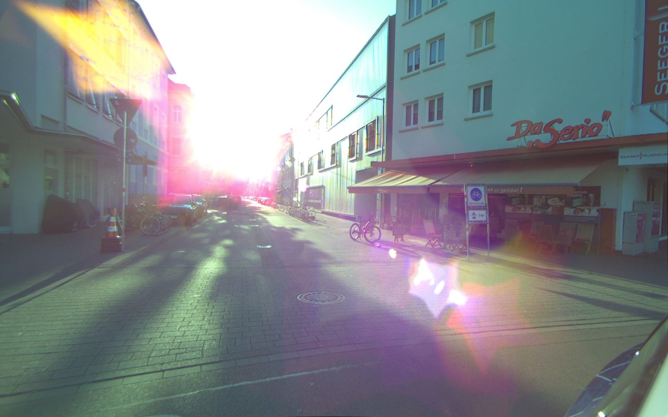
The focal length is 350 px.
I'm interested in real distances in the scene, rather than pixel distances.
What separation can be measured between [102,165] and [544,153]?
1923cm

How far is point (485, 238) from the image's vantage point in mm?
14366

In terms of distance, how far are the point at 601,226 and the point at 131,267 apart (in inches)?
545

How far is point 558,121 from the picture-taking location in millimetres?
12701

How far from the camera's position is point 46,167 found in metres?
12.2

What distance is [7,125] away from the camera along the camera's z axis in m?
9.03

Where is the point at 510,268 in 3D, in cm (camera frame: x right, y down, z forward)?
(441, 149, 844)

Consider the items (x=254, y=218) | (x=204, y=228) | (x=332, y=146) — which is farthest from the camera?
(x=332, y=146)

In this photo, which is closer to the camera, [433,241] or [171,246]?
[171,246]

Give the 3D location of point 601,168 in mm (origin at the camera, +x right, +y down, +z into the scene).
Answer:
(9276, -1193, 11785)

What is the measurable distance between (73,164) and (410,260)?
45.1 ft

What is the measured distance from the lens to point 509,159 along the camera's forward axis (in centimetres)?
1396

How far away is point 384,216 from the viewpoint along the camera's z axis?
19804mm

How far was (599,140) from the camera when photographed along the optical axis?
1048 centimetres

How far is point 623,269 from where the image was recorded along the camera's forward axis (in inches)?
334

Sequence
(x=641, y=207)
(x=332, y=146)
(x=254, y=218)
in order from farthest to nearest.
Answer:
(x=332, y=146)
(x=254, y=218)
(x=641, y=207)

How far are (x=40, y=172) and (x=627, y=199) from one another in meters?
19.5

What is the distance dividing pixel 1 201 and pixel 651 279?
58.3 ft

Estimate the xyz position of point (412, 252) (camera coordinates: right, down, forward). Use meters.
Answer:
(2.67, 1.47, 11.08)

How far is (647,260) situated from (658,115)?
23.7 feet

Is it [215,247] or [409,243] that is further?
[409,243]

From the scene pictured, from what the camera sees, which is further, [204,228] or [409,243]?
[204,228]

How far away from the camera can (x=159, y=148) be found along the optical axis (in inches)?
1097
